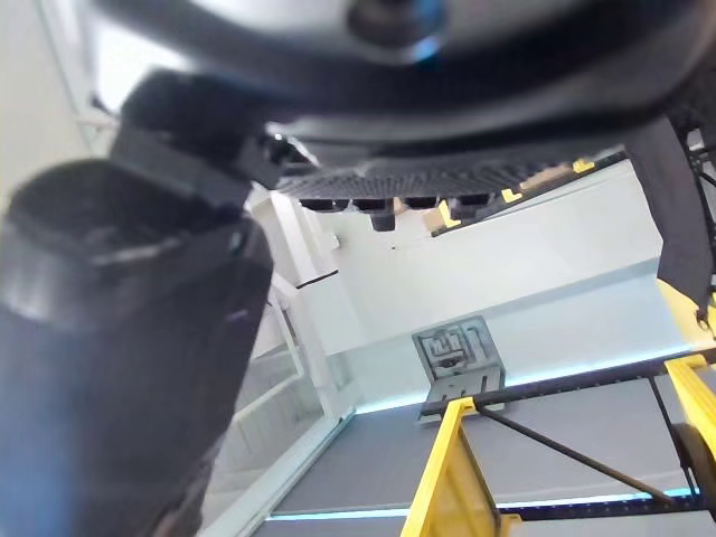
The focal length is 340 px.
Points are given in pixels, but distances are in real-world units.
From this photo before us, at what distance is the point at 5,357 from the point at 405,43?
0.064m

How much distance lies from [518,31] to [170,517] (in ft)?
0.310

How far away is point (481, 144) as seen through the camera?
0.184ft

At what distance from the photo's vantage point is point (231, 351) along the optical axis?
6.1cm

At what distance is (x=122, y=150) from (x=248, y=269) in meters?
0.025

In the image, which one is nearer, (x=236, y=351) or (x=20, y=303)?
(x=20, y=303)

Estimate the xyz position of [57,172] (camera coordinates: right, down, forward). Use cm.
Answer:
(-3.9, -1.3, 4.2)

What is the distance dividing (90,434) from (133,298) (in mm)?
21

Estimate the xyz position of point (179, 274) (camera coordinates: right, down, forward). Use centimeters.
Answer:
(-2.8, 0.0, 5.1)

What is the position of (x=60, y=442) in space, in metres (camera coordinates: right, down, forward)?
(-0.041, 0.022, 0.045)

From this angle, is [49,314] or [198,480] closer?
[49,314]

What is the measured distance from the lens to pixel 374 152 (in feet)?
0.197

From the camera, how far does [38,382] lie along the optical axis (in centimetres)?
4.3

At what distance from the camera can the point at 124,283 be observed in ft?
0.150

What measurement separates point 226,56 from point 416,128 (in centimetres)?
2.9

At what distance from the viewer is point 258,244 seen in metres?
0.062

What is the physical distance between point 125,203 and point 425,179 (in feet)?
0.180

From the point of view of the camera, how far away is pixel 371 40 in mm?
44

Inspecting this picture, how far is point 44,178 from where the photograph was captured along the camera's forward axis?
0.041m

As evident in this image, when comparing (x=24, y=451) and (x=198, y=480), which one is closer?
(x=24, y=451)

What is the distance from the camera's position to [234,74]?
0.047 m
